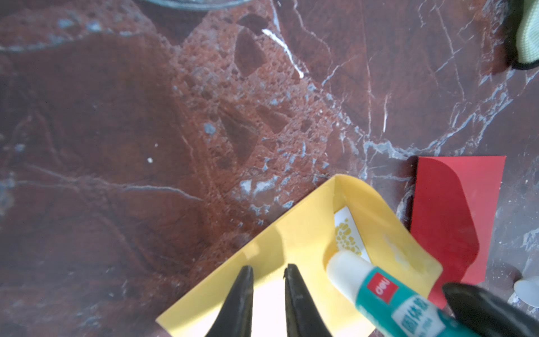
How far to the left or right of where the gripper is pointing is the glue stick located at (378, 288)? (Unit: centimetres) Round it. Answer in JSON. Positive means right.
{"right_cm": 5}
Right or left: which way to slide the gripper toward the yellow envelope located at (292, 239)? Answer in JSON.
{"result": "right"}
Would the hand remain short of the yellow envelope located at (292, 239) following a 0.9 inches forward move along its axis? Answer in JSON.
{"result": false}
